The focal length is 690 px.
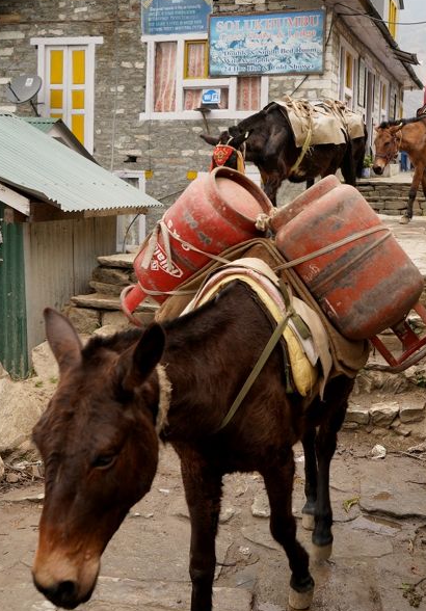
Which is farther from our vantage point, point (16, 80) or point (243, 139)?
point (16, 80)

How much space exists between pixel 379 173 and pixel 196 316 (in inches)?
370

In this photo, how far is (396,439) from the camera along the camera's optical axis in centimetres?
622

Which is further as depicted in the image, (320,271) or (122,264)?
(122,264)

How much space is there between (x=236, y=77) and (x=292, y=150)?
3804mm

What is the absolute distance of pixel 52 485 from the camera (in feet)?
7.40

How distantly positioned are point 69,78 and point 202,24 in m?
2.85

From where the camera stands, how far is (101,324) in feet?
29.0

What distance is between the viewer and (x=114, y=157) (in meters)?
13.2

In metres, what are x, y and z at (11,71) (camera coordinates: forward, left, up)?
(13.69, 4.03, 4.70)

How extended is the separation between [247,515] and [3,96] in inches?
440

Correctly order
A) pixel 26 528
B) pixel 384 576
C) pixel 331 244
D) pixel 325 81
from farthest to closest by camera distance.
pixel 325 81
pixel 26 528
pixel 384 576
pixel 331 244

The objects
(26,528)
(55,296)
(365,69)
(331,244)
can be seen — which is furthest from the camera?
(365,69)

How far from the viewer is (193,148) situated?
12.7 meters

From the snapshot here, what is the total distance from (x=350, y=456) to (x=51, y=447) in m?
4.27

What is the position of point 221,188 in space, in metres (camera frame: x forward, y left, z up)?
(3.89, -0.05, 0.67)

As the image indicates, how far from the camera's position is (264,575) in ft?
14.3

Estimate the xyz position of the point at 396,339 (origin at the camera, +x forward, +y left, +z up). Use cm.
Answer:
(700, -187, -34)

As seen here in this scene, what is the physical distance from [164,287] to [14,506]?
2.53 meters

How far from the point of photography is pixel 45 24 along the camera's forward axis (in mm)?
13314

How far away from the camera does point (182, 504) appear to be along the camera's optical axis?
542cm

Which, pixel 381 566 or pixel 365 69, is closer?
pixel 381 566

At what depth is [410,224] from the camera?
464 inches
